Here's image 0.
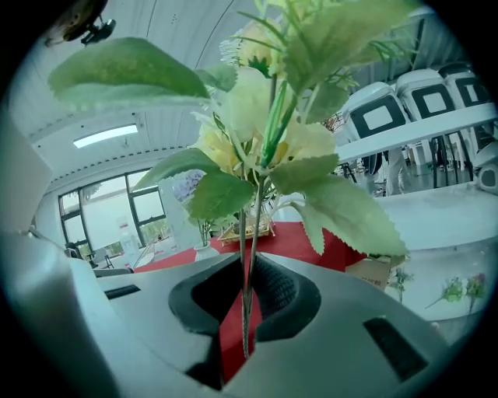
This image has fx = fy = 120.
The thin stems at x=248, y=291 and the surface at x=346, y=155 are 53.5cm apart.
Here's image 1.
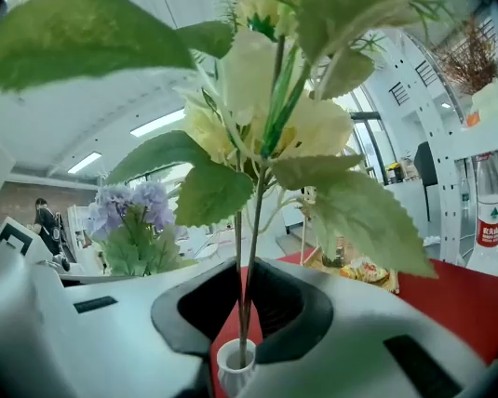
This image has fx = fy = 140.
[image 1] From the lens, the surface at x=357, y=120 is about 348.1cm away.
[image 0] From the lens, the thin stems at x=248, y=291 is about 9.5cm away.
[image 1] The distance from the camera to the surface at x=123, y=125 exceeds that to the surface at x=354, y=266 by 147.2cm.
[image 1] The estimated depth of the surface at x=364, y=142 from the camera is 353.4cm.
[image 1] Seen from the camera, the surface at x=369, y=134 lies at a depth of 347.6cm.
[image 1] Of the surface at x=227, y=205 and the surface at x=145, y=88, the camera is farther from the surface at x=145, y=88.
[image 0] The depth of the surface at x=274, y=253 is 33.9cm.
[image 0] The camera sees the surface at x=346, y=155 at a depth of 36.9cm.
